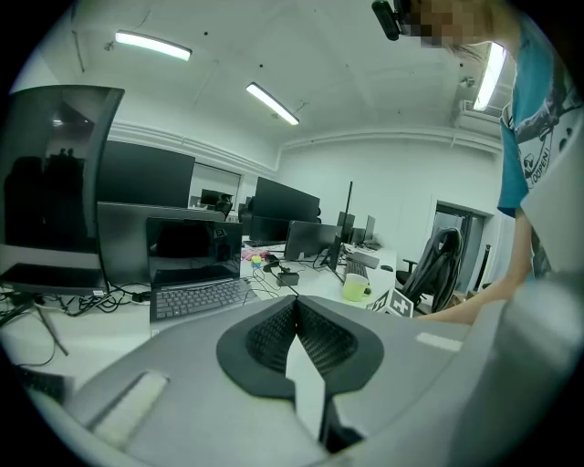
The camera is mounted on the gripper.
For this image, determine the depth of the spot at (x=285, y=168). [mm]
Roughly 3539 millimetres
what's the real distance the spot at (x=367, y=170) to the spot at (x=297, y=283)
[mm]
Roughly 2688 millimetres
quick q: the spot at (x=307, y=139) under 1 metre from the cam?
No
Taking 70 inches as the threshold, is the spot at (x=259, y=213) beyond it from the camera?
No
